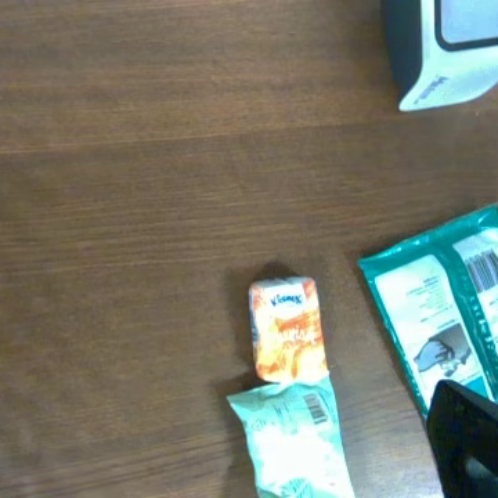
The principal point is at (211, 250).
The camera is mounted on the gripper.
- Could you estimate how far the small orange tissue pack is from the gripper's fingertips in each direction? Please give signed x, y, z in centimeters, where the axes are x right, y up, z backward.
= 5.8, -0.7, -25.2
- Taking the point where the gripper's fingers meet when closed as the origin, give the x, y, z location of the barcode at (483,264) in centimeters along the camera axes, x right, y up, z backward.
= 23.7, 2.1, -29.0
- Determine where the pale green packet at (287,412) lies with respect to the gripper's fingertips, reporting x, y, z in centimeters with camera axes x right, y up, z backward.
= 5.8, -8.8, -24.0
